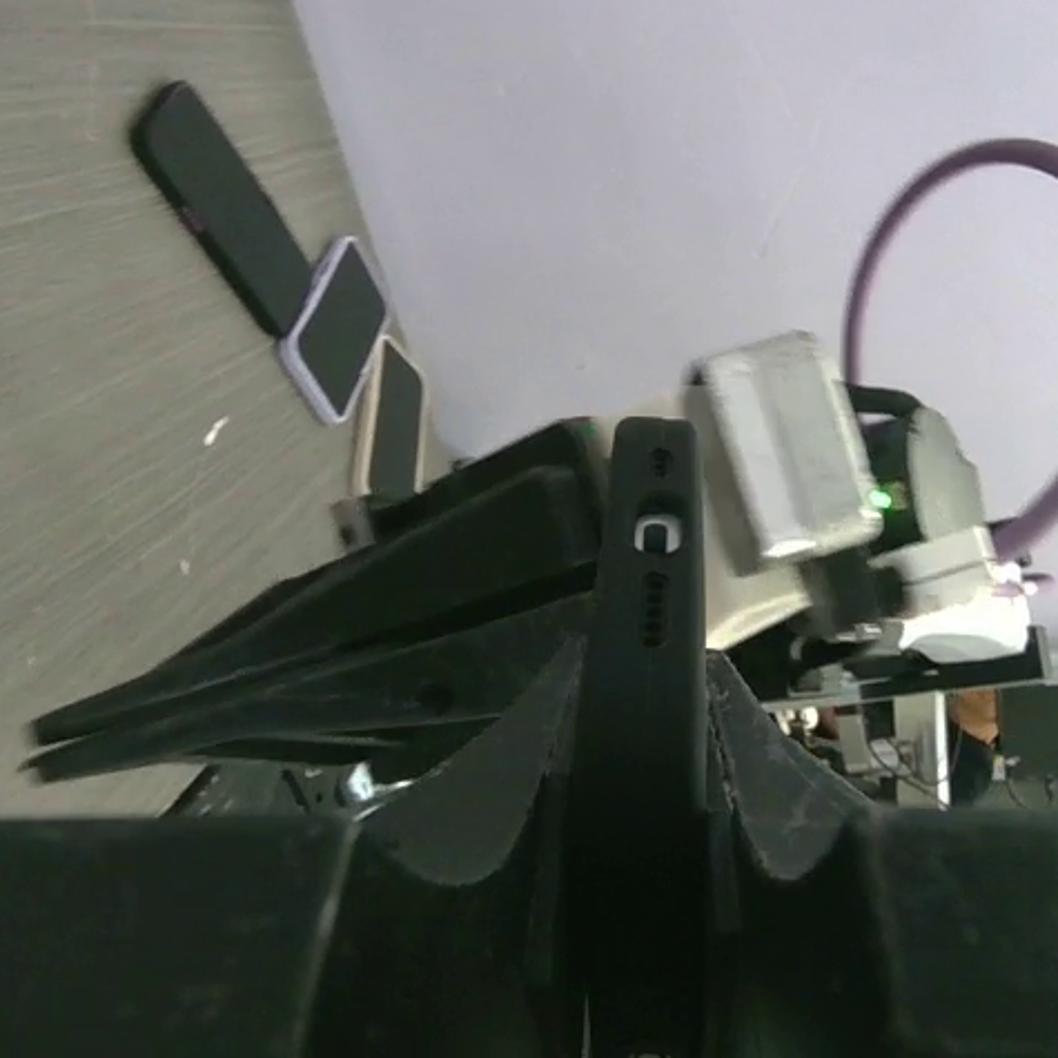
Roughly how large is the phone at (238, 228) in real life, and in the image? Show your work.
True size ≈ 15.0 cm
Opposite edges: (150, 102), (297, 312)
Size in pixels = √((297 − 150)² + (312 − 102)²) = 256 px
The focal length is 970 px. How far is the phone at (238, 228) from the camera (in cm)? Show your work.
Depth = focal length × true size ÷ size in pixels = 970 × 15.0 ÷ 256 = 56.8 cm
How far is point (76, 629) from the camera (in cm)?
45.3
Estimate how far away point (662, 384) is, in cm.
85.8
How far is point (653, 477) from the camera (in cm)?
12.2
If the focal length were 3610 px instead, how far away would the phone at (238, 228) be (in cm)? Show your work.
Depth = focal length × true size ÷ size in pixels = 3610 × 15.0 ÷ 256 = 211.5 cm
